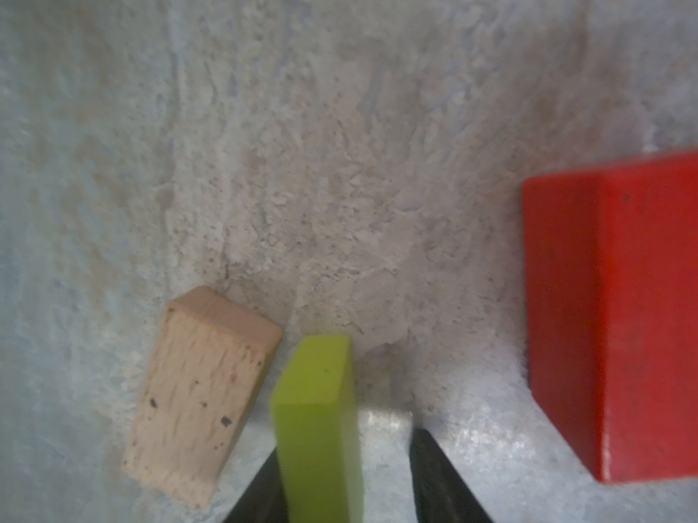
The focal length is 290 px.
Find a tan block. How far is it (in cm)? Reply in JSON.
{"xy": [218, 342], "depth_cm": 7.7}
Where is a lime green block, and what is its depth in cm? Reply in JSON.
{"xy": [312, 403], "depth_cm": 6.4}
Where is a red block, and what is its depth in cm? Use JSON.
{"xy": [657, 240], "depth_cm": 4.9}
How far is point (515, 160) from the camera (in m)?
0.074
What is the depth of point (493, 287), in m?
0.083
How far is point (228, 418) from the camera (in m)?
0.083
